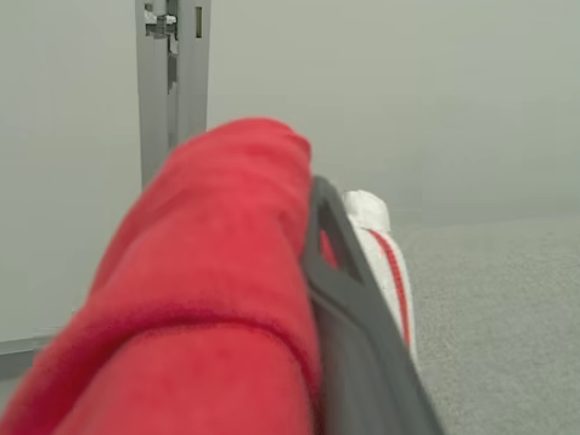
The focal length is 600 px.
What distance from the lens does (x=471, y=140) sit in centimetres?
80.5

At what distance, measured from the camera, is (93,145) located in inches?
25.72

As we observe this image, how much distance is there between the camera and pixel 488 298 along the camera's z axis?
16.03 inches

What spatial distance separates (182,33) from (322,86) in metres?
0.18

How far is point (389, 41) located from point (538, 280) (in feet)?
1.22

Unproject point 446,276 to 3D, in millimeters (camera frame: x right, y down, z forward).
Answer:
(110, 40, 429)

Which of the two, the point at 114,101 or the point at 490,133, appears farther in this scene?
the point at 490,133

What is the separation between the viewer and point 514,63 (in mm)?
763

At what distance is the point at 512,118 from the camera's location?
31.77 inches

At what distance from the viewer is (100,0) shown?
58.0cm

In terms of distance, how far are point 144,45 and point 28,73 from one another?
0.12 m

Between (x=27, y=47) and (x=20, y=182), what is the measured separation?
0.15 m

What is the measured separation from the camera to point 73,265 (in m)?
0.72

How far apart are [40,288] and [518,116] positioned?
657 mm

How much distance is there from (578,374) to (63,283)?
0.58 metres

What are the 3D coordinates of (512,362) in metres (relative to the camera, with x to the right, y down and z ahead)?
(0.126, 0.081, 0.353)

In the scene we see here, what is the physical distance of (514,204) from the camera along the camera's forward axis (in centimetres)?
88.6

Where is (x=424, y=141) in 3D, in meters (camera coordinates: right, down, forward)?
(0.178, -0.100, 0.785)

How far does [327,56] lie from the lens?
683 mm

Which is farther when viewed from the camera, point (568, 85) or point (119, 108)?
point (568, 85)
